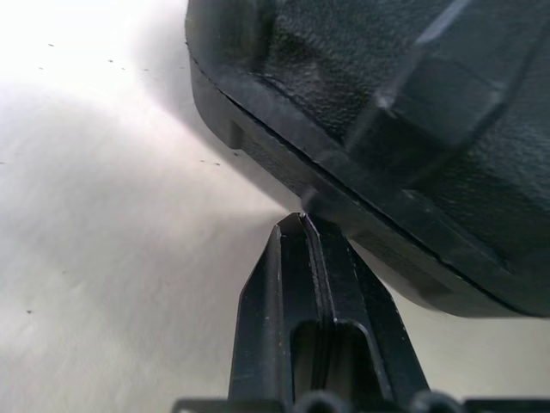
From where this photo was taken, how far away is the surface at (111, 300)?
3.5 in

Camera distance of the surface at (257, 82)?
2.9 in

whats closer to the camera the surface at (68, 122) or the surface at (313, 237)
The surface at (313, 237)

What's the depth of the surface at (175, 218) in this frame?
3.8 in

Compute the depth of the surface at (51, 282) in camera coordinates.
3.3 in

What distance is there between the surface at (68, 122) and the surface at (51, 282)?
1.8 in

From the camera, how far is the surface at (350, 174)?
2.8 in

